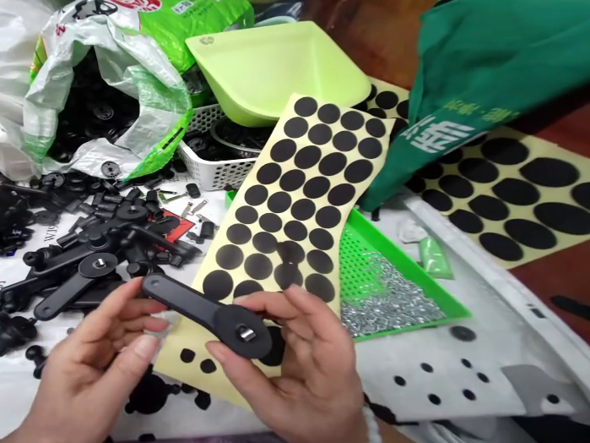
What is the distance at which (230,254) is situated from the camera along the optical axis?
306 millimetres

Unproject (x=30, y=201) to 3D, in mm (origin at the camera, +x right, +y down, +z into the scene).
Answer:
(-386, -31, 286)

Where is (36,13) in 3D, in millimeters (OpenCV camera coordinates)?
(-360, -429, 236)

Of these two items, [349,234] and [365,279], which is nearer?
[365,279]

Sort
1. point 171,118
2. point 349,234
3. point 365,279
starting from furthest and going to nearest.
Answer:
1. point 349,234
2. point 365,279
3. point 171,118

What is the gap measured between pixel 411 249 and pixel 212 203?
262mm

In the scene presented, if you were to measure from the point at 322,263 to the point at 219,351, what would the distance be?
0.191 meters

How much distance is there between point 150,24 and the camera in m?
0.283

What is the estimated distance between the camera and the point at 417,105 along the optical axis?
1.229ft

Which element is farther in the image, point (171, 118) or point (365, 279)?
point (365, 279)

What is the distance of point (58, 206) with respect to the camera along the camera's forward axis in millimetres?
301

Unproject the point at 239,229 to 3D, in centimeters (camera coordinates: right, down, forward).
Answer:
(-6.2, 1.4, 33.5)

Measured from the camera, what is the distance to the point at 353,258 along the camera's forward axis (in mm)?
394

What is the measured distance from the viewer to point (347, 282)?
0.370 metres

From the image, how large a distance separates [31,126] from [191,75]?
27.7 cm

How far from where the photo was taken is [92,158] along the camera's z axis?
1.121 ft

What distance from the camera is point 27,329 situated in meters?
0.205

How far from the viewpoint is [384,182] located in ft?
1.286

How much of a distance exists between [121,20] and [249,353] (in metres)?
0.499

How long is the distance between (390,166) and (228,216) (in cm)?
20.0

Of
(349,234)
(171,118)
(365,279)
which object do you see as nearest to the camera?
(171,118)

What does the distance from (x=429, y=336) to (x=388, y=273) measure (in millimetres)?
78
